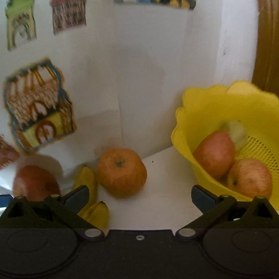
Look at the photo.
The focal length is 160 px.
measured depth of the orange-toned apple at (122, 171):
180 mm.
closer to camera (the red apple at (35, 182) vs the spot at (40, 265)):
The spot at (40, 265).
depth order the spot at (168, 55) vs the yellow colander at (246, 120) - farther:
The yellow colander at (246, 120).
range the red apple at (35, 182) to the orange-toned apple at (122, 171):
102 mm.
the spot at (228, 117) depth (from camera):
237 mm.
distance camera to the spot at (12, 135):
141 mm.
